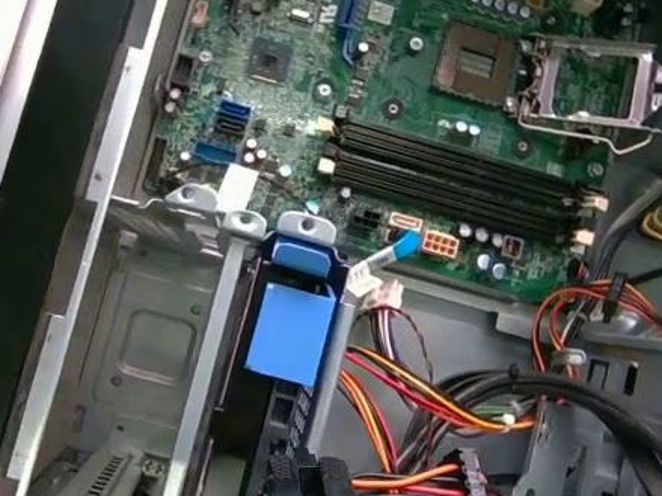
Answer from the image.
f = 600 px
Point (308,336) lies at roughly 6.8 inches from the camera.
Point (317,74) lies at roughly 12.8 inches from the camera.
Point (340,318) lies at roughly 7.3 inches from the camera.
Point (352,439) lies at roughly 12.9 inches from the camera.
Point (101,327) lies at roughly 12.1 inches from the camera.
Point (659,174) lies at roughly 14.1 inches from the camera.
